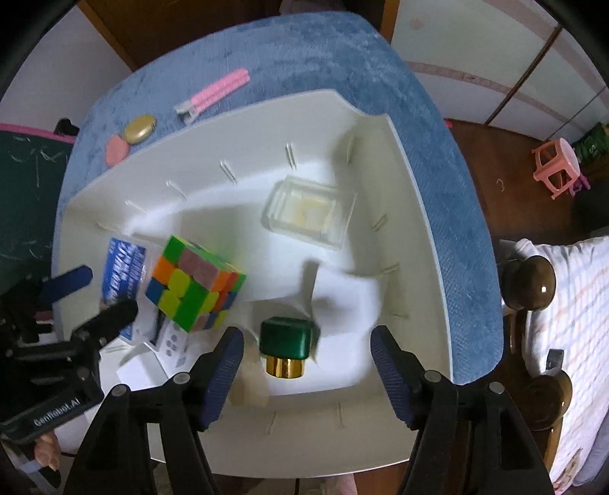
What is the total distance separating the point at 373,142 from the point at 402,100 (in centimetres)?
13.9

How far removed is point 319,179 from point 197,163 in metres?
0.11

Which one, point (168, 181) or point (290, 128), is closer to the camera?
point (290, 128)

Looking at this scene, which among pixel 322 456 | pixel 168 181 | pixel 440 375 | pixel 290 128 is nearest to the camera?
pixel 440 375

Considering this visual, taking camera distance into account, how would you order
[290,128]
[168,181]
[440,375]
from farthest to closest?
[168,181] → [290,128] → [440,375]

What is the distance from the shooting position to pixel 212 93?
204 mm

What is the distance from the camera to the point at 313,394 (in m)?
0.18

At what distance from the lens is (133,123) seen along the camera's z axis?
21.4 cm

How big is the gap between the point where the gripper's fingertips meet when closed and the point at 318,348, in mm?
62

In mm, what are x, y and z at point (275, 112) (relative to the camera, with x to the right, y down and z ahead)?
(-21, -105, 131)

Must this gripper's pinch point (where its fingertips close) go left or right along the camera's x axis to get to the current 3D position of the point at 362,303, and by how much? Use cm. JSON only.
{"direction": "right", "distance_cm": 3.9}

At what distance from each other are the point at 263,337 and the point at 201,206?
0.14 m

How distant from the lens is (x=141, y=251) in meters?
0.15

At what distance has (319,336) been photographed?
0.592 feet

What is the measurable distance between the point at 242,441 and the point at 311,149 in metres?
0.24

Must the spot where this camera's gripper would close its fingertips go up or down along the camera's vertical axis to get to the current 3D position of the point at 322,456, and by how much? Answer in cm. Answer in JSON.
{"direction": "down", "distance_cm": 8.2}

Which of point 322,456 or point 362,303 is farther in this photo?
point 362,303

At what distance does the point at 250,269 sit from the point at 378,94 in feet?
0.79

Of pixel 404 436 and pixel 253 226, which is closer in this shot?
pixel 404 436

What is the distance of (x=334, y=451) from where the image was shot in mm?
118

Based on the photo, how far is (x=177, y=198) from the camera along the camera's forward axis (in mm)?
204

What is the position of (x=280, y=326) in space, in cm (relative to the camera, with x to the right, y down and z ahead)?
(-1.8, 3.9, 15.4)

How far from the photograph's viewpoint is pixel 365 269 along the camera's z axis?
0.19m

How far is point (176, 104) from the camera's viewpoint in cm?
22.8

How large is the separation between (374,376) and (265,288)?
119 millimetres

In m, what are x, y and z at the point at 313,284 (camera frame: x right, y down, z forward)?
(0.005, 0.013, 0.190)

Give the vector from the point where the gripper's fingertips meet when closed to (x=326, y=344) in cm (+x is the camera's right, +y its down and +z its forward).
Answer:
(1.4, 2.4, 5.5)
